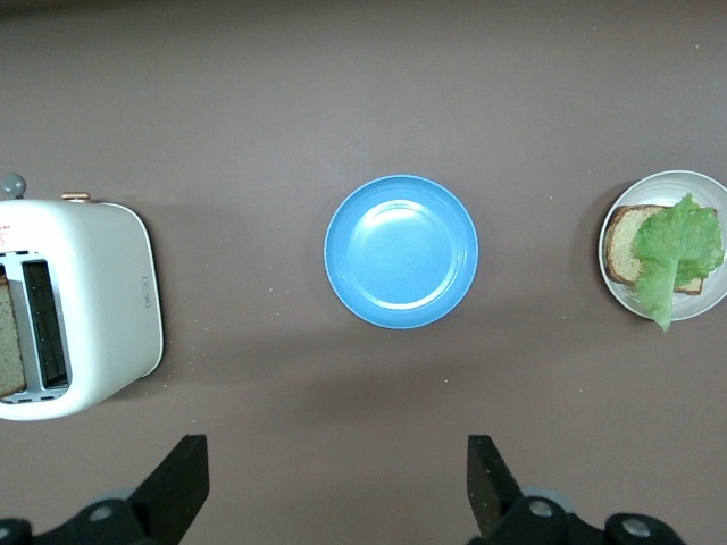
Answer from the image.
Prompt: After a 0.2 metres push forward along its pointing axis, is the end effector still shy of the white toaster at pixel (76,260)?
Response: Yes.

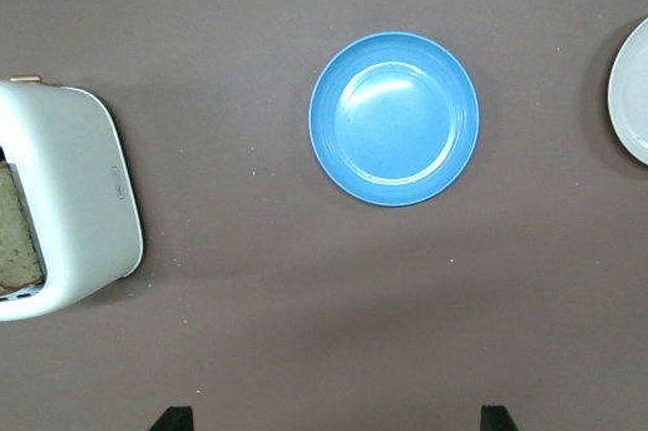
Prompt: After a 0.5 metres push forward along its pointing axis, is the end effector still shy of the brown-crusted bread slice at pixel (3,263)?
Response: No.

